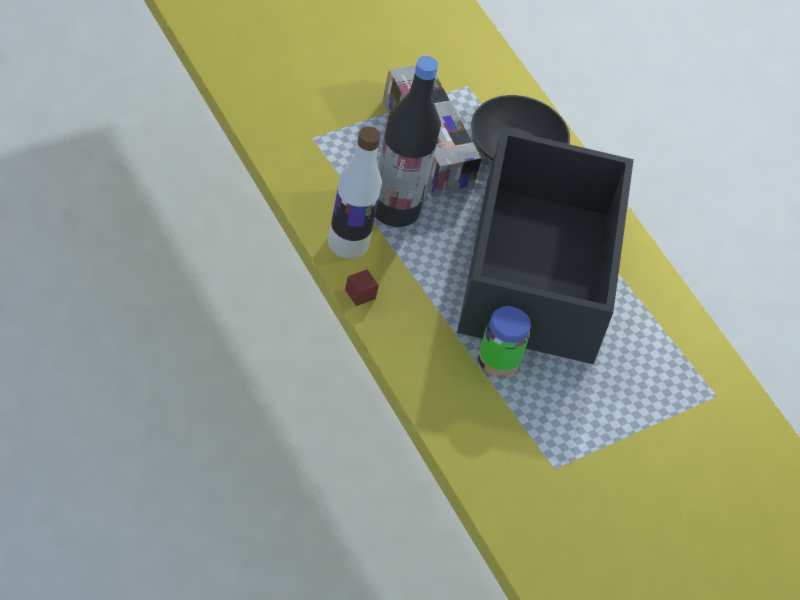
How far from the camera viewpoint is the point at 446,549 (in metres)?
3.238

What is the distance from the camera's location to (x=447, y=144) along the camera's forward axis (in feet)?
9.456

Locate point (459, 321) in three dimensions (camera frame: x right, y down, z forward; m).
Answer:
(0.085, 0.031, 2.755)

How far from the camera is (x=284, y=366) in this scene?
11.240 ft

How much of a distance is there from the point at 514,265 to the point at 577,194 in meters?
0.162

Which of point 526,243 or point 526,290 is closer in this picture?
point 526,290

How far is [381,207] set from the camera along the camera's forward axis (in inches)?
111.77

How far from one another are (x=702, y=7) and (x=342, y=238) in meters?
1.696

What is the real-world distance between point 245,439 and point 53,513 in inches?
13.97

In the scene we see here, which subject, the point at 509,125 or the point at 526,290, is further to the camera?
the point at 509,125

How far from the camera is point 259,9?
3.106 meters

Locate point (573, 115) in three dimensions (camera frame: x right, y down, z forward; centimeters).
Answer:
(35.3, -37.5, 393.2)

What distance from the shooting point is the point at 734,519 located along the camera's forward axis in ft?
8.597

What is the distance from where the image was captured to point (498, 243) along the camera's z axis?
9.398 ft

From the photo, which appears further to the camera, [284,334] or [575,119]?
[575,119]

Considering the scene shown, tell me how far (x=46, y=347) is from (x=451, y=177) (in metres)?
0.891

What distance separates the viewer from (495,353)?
2669 mm
